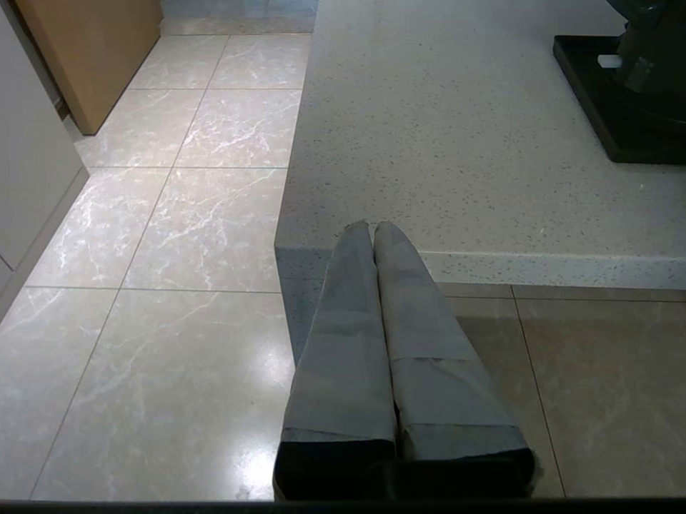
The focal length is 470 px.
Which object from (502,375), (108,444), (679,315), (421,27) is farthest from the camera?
(679,315)

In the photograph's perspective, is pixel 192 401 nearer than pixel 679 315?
Yes

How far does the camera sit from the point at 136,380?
3.925 ft

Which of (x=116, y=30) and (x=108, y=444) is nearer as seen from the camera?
(x=108, y=444)

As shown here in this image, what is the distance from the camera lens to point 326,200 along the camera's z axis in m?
0.413

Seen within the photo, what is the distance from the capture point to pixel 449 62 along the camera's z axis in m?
0.586

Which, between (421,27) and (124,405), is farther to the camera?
(124,405)

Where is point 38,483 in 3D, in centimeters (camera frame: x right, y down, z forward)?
(-70.3, 52.3, 103.0)

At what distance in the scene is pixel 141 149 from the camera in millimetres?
1893

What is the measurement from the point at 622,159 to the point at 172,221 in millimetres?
1442

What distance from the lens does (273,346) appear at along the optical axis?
126.5 centimetres

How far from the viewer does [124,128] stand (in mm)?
1998

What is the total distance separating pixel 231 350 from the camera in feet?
4.117

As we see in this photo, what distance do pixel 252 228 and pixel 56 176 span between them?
69.2 cm

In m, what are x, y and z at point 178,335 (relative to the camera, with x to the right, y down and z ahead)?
(-0.467, 0.222, 1.288)

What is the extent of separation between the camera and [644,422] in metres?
1.132

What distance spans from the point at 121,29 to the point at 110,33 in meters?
0.123

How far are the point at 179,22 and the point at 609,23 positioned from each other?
8.622 ft

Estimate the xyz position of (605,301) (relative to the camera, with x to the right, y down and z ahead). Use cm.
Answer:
(76.3, 13.1, 136.3)

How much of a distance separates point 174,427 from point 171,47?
85.64 inches

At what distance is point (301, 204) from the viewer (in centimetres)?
40.9

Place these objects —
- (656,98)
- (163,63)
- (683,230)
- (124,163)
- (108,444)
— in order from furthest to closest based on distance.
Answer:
(163,63), (124,163), (108,444), (656,98), (683,230)

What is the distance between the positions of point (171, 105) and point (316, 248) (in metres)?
2.038
